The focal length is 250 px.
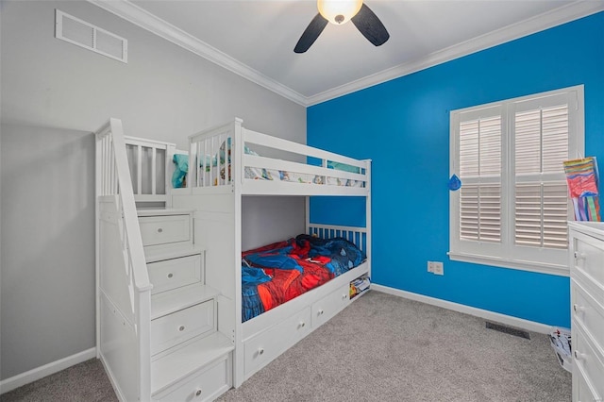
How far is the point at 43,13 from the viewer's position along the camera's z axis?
5.35ft

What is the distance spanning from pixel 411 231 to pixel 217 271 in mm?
2162

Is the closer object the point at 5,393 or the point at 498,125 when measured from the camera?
the point at 5,393

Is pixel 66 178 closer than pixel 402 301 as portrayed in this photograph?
Yes

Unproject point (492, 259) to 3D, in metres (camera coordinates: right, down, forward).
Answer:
(1.80, 0.55, 2.33)

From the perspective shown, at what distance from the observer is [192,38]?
2.34m

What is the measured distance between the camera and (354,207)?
3297 mm

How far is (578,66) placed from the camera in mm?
1987

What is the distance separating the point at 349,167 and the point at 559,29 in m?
2.07

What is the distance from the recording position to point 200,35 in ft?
7.59

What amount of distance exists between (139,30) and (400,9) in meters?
2.17

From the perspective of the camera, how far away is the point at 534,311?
215 centimetres

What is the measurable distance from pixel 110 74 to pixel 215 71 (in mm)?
990

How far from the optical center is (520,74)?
2223 mm

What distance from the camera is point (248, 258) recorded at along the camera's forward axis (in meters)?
2.50

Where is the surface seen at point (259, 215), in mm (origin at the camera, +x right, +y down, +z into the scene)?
(-543, 185, 3123)

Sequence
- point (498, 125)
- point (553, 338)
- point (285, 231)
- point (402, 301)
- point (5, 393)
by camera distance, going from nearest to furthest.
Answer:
point (5, 393) < point (553, 338) < point (498, 125) < point (402, 301) < point (285, 231)

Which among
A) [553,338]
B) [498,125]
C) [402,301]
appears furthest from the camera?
[402,301]

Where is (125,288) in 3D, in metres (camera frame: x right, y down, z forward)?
(-0.95, 0.47, 1.33)

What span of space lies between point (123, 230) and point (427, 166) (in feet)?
9.12

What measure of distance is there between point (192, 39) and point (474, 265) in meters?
3.51

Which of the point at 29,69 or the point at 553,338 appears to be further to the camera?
the point at 553,338

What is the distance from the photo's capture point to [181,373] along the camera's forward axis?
50.1 inches
